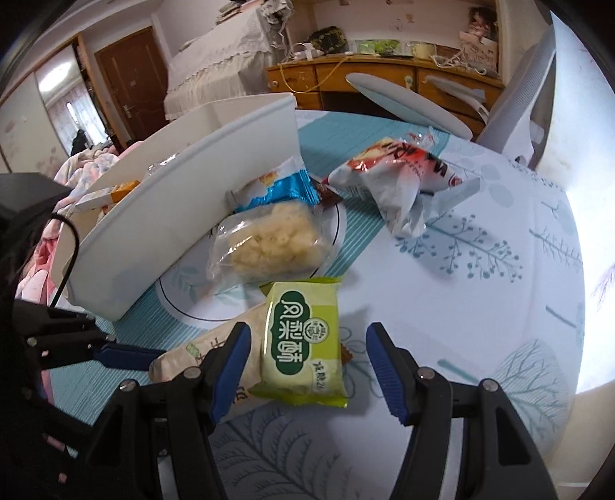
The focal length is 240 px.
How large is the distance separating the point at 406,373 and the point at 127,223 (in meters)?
0.21

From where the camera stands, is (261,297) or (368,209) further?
(368,209)

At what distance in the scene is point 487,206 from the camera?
0.18m

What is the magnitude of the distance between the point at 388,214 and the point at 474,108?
792 millimetres

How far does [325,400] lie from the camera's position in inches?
4.20

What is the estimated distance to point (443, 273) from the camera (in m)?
0.15

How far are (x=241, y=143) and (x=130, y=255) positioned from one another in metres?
0.14

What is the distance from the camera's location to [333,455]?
97mm

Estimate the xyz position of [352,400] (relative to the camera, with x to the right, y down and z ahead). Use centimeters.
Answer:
(2.5, 7.6, 11.5)

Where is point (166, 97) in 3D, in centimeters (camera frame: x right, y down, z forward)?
(-142.1, -167.3, 158.4)

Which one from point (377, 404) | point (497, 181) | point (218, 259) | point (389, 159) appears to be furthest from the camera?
point (497, 181)

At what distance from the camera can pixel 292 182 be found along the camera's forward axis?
19.0cm

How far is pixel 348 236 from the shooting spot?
0.19 meters

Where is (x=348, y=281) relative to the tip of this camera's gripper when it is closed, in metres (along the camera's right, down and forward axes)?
(0.026, -0.025, 0.033)

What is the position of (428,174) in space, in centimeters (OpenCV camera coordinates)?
(8.1, -6.1, 13.6)

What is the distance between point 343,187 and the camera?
7.31 inches

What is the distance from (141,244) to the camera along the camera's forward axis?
0.16 metres

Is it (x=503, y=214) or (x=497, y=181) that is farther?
(x=497, y=181)

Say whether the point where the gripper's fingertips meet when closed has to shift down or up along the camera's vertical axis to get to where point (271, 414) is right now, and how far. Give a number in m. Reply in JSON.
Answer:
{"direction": "down", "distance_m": 0.052}

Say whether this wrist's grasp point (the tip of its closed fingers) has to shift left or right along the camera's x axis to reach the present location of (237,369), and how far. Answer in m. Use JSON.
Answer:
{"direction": "left", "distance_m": 0.031}

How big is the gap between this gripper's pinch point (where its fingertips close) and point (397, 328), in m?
0.06

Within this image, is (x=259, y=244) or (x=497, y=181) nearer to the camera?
(x=259, y=244)

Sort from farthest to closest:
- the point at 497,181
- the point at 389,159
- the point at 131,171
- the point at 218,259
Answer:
the point at 131,171, the point at 497,181, the point at 218,259, the point at 389,159

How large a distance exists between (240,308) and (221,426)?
0.09 meters

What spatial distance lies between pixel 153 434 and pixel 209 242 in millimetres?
186

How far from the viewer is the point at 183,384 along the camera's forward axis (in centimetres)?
6.6

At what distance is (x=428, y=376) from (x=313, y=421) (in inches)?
2.92
